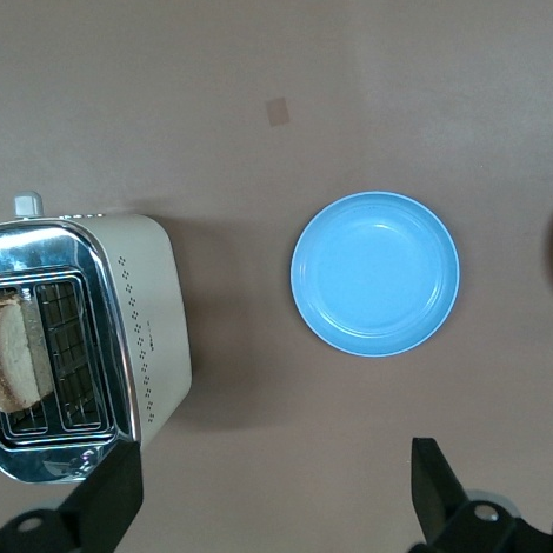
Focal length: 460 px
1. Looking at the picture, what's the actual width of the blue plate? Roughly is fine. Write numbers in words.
twenty centimetres
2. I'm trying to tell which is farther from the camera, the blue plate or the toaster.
the blue plate
